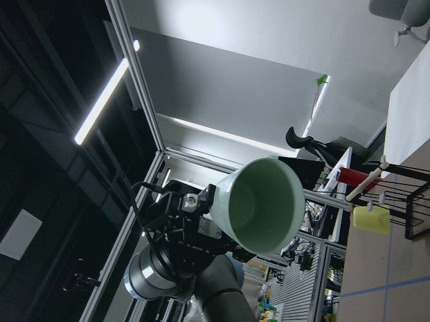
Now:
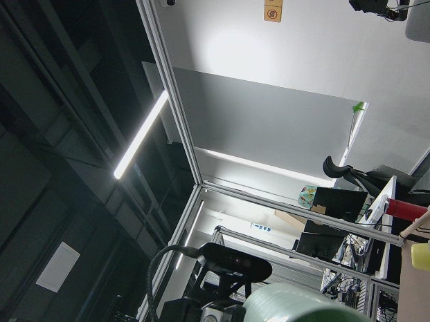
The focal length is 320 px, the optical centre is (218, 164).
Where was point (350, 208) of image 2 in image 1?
[309, 177]
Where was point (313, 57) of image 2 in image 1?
[281, 26]
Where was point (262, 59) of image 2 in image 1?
[230, 26]
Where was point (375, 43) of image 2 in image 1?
[341, 15]
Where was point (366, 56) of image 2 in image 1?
[332, 28]
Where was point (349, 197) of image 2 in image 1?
[307, 167]
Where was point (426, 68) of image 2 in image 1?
[387, 43]
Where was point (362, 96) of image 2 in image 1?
[326, 69]
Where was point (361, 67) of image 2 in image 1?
[327, 39]
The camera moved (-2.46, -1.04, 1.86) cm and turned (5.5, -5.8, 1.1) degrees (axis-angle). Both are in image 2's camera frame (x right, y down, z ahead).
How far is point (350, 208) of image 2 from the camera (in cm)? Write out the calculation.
In image 1: (309, 177)
Lens distortion: small
Corrected for the turn = (309, 177) rotated by (-5.5, 5.8, -1.1) degrees = (347, 207)
Parallax in x = 347 - 350 = -3 px, too small to triangulate
Depth by eye ~ 211.8 cm
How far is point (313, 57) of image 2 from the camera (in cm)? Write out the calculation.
In image 1: (281, 26)
Lens distortion: small
Corrected for the turn = (281, 26) rotated by (-5.5, 5.8, -1.1) degrees = (310, 57)
Parallax in x = 310 - 313 = -3 px, too small to triangulate
Depth by eye ~ 301.5 cm
